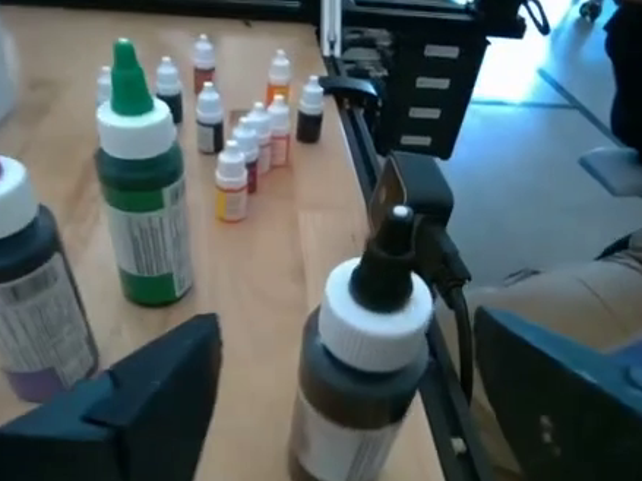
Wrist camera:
How far is the surface at <288, 189> from where the picture was taken? A rough figure will do.

32cm or so.

what is distance of the surface at <541, 117> to the camera
A rough figure will do.

It's 260cm away.

Hey, which is nearer the camera, the surface at <6, 190> or the surface at <556, 141>?

Pretty sure it's the surface at <6, 190>.

Which is at a greater distance from the camera, the surface at <573, 161> or the surface at <312, 69>?

The surface at <573, 161> is further.

For this image, is the surface at <309, 155> less than 50cm away from the camera? Answer yes or no.

yes

